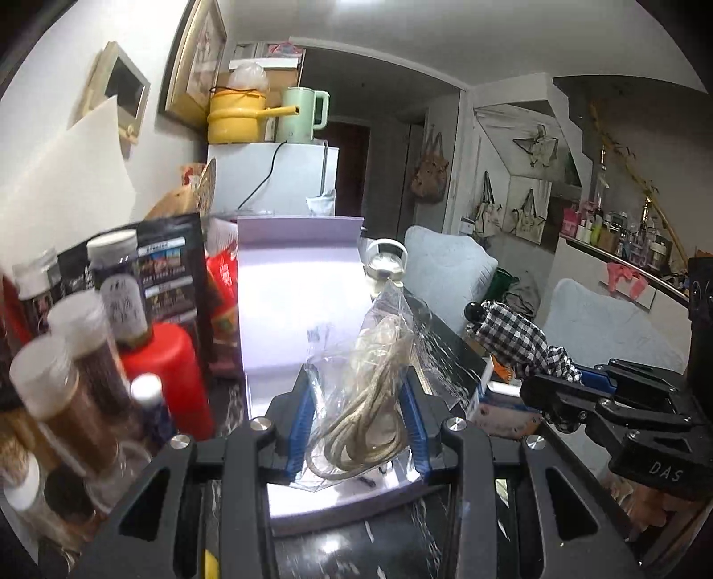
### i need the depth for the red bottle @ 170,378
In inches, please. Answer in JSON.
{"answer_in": 8.9}

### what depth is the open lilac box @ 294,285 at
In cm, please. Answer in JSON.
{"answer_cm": 44.1}

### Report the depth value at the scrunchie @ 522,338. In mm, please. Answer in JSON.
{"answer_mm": 116}

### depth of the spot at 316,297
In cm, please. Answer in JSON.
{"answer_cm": 44.5}

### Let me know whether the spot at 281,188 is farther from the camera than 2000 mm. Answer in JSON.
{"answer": false}

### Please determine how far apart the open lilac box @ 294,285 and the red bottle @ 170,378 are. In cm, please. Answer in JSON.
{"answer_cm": 25.7}

